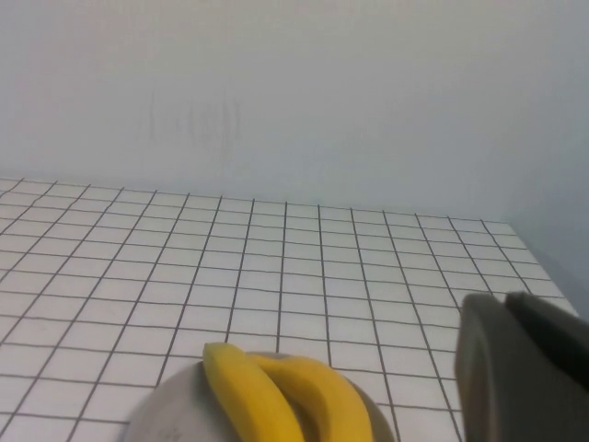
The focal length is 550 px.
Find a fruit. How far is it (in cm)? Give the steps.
Position in the image: (259, 410)
Opposite edges: (225, 410), (272, 382)
Size in pixels = √((272 - 225)² + (410 - 382)²) = 55 px
Real size ≈ 4.1 cm
Distance from the camera = focal length × real size / size in pixels = 550 × 4.1 / 55 = 41.0 cm
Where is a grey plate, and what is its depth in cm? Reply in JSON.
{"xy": [180, 412], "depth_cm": 41.8}
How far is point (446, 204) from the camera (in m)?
0.80
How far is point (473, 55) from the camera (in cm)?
69.3
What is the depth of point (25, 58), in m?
0.72
